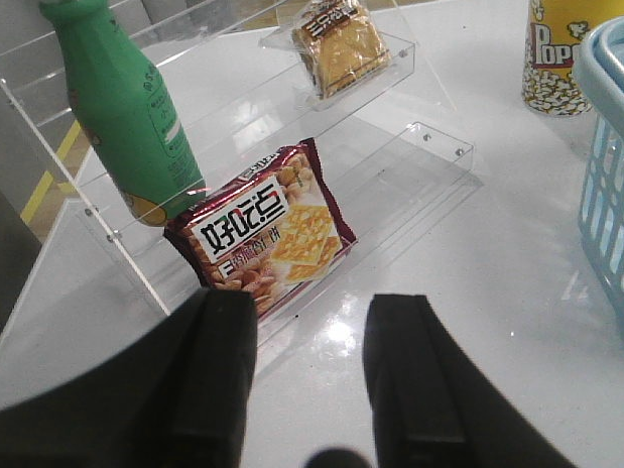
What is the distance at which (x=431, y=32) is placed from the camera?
0.76 m

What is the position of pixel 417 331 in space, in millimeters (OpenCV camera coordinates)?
(21, 19, 99)

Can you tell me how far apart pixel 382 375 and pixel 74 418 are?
5.0 cm

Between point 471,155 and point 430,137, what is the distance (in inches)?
2.22

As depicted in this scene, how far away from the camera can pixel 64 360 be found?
1.517ft

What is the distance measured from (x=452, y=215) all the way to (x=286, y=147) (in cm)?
19.4

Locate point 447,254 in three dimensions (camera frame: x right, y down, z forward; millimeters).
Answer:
(129, 20, 474)

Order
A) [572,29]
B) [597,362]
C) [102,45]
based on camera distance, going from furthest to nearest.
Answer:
[572,29], [597,362], [102,45]

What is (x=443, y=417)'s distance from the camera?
0.248 ft

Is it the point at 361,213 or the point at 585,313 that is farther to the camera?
the point at 361,213

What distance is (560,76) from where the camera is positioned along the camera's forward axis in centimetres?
54.1

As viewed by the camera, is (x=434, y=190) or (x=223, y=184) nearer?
(x=223, y=184)

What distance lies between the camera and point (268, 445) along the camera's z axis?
38.2cm

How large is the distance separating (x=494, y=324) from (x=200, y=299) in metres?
0.36

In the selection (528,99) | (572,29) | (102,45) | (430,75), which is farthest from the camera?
(430,75)

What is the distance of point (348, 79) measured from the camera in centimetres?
47.1

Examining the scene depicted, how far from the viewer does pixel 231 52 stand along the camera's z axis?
819 mm

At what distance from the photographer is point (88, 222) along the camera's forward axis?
584 millimetres

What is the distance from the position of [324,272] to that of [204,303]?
0.36 meters

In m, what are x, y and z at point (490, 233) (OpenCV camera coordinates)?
(0.173, -0.001, 0.482)

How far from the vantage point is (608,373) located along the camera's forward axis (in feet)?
1.24

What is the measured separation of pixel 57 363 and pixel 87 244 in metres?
0.15
